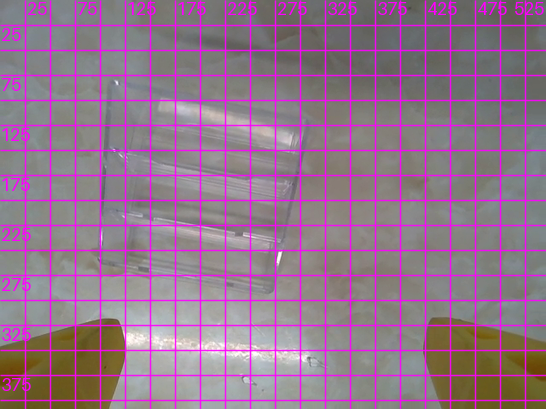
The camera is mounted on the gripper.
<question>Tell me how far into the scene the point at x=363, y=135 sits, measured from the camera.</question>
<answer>around 23.5 cm</answer>
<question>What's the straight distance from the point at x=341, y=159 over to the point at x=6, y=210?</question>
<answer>around 23.6 cm</answer>
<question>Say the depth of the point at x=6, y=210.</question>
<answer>around 23.0 cm</answer>
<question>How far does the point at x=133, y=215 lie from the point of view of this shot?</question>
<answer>around 23.4 cm</answer>
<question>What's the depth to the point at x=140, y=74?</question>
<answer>around 22.4 cm</answer>
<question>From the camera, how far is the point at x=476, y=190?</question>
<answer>around 24.2 cm</answer>
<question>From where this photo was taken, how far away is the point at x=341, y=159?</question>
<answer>around 23.6 cm</answer>
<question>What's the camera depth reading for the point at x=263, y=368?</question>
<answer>around 25.0 cm</answer>
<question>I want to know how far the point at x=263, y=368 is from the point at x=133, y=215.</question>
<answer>around 14.7 cm</answer>
